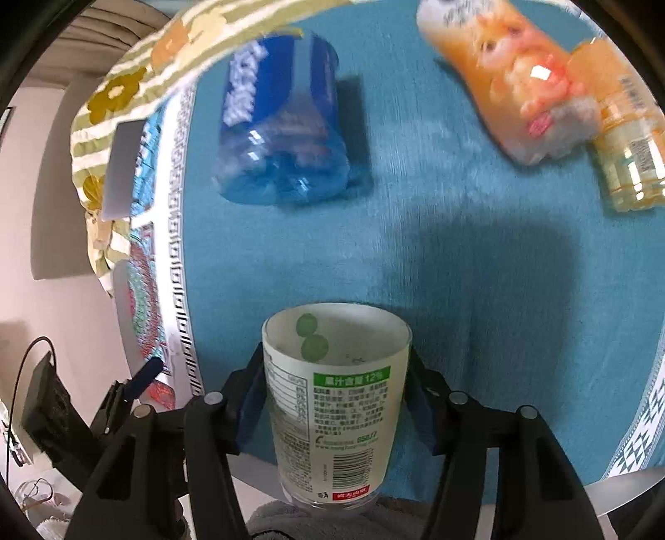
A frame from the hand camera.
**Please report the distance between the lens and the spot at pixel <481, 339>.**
about 11.3 centimeters

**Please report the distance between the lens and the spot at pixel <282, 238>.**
about 15.6 centimeters

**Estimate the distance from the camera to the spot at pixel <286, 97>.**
about 8.2 centimeters

